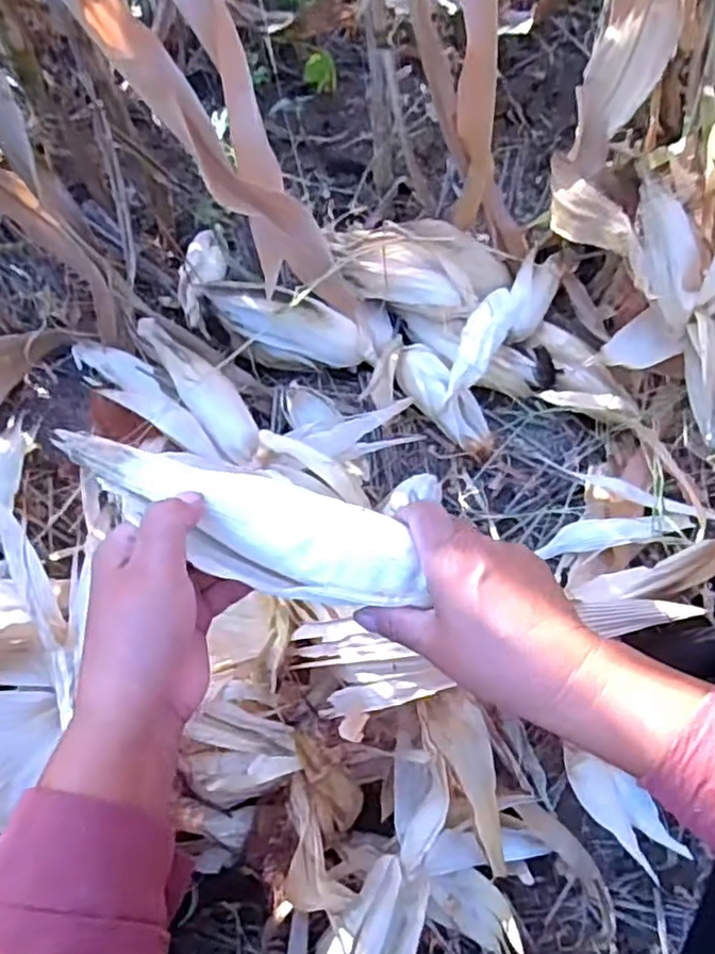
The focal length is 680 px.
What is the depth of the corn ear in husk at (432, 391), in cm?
79.8
